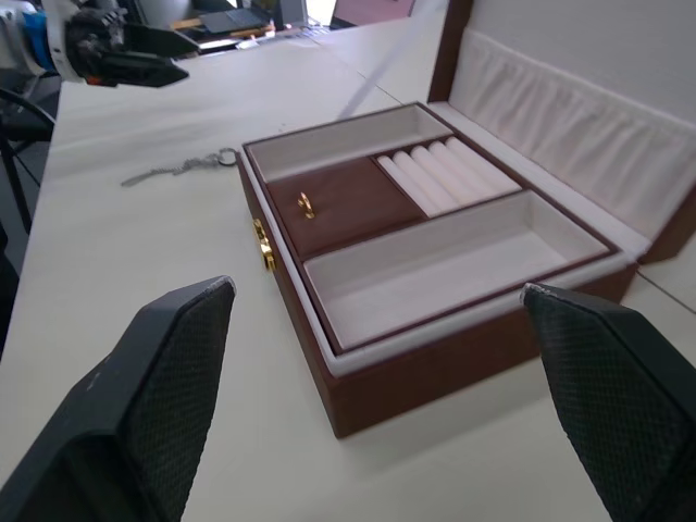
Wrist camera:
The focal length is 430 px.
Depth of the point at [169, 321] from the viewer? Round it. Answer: 3 inches
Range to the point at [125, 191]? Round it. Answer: 16 inches
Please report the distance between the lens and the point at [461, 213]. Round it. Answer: 10 inches
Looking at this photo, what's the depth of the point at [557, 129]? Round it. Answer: 11 inches
